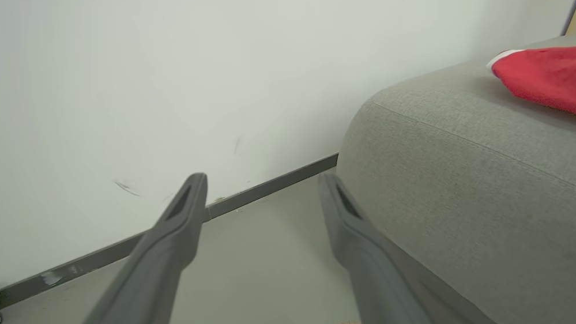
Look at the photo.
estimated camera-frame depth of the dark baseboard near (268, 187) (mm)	819
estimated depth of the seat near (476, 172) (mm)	383
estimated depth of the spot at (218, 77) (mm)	590
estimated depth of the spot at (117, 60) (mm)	473
